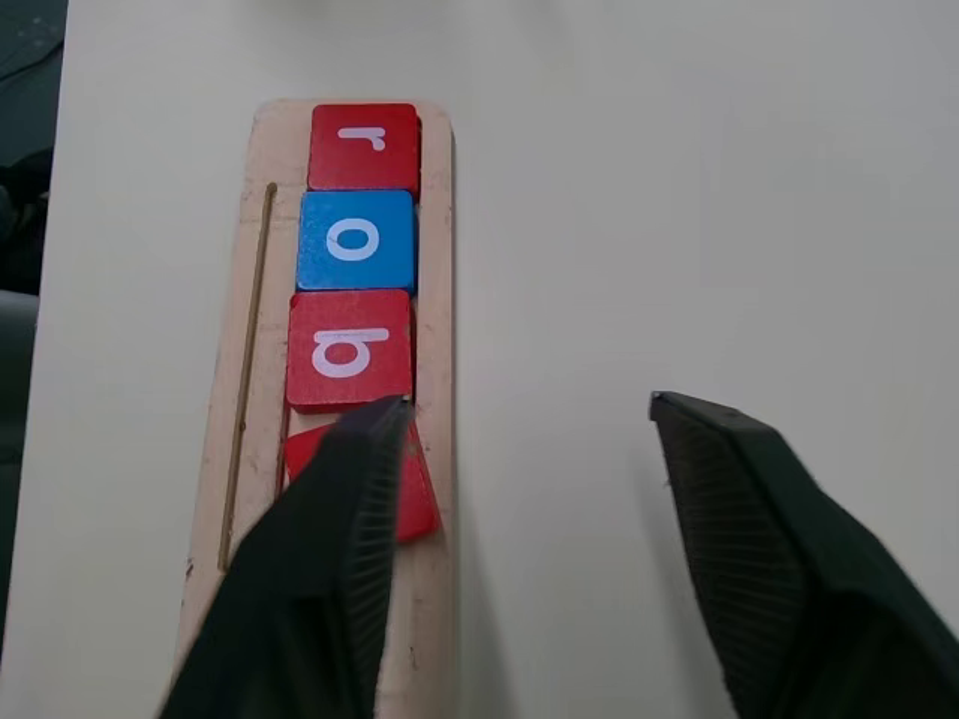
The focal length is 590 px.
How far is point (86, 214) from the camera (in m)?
0.163
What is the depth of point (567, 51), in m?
0.196
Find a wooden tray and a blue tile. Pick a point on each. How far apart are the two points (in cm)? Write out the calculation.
Wooden tray: at (417, 677), depth ≈ 12.1 cm
Blue tile: at (357, 246), depth ≈ 15.5 cm
Offset across the image ≈ 9.7 cm
Depth offset = 15.5 − 12.1 = 3.4 cm
Distance = √(offset across the image² + depth offset²) = √(9.7² + 3.4²) = 10.3 cm
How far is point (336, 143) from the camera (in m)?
0.168
